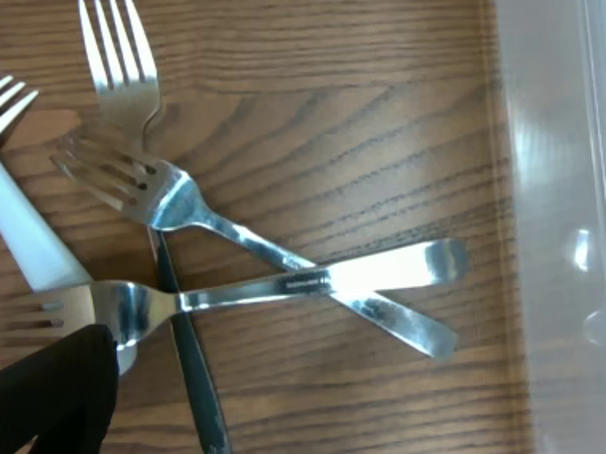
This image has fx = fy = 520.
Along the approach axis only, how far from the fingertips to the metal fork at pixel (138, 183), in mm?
I'd say 114 mm.

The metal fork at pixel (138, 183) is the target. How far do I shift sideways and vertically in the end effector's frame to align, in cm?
Move 9.4 cm to the left and 2.5 cm down.

